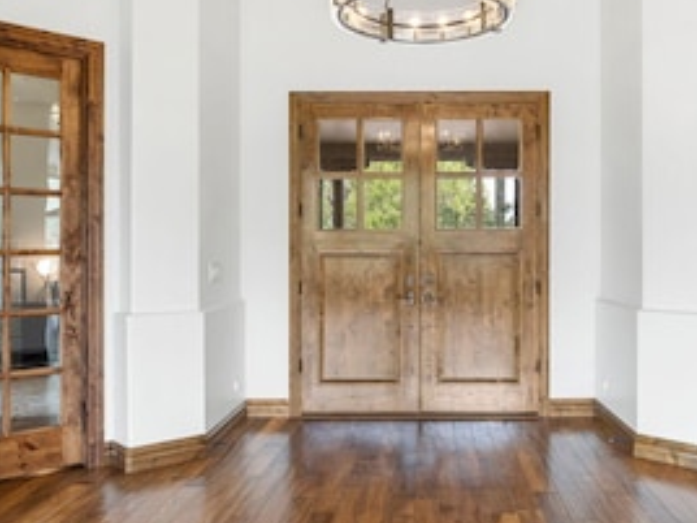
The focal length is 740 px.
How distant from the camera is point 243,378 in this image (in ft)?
19.3

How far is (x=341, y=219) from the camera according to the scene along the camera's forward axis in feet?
19.4

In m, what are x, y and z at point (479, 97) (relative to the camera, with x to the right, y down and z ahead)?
(1.06, -1.30, 5.77)

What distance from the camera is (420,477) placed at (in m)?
4.32

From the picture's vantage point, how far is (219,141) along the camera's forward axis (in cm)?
539

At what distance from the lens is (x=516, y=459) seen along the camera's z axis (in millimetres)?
4629

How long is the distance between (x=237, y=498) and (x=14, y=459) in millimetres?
1424

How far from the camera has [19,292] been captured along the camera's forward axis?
178 inches

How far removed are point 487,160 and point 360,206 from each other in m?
1.08

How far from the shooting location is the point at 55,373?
463 centimetres

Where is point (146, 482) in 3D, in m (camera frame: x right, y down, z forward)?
(-1.13, 1.27, 4.35)

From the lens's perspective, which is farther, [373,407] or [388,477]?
[373,407]

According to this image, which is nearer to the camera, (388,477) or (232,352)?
(388,477)

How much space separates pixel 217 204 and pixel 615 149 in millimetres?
2912

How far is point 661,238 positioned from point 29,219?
3.86 meters

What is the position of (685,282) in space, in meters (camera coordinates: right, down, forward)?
(2.10, 0.13, 4.40)

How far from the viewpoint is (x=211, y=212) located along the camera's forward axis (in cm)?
519

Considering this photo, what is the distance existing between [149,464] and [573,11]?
4520 millimetres

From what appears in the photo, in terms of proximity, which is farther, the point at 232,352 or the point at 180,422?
the point at 232,352

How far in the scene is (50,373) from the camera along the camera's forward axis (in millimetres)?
4605

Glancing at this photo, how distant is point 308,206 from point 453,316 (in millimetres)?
1450
